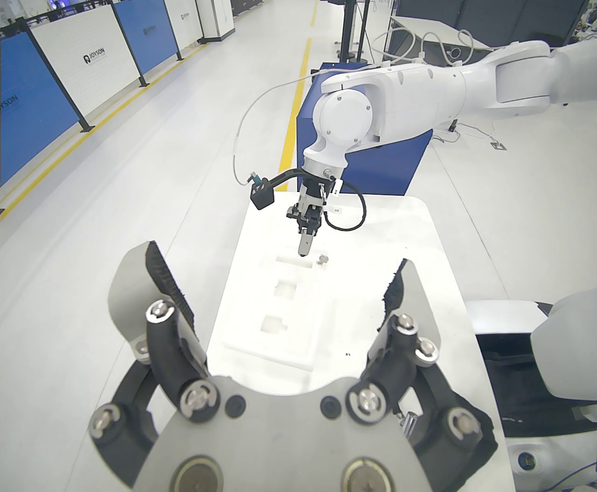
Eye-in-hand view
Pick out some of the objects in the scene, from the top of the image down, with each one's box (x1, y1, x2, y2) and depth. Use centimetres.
1. blue barrier panel: [114, 0, 178, 74]; 314.4 cm
2. white barrier panel: [165, 0, 203, 49]; 394.9 cm
3. white barrier panel: [195, 0, 234, 39]; 445.6 cm
4. white barrier panel: [33, 6, 139, 115]; 238.4 cm
5. blue barrier panel: [296, 63, 432, 195]; 74.9 cm
6. small metal part: [389, 314, 418, 335]; 8.2 cm
7. small metal part: [415, 337, 439, 367]; 7.7 cm
8. small metal part: [89, 403, 121, 439]; 6.3 cm

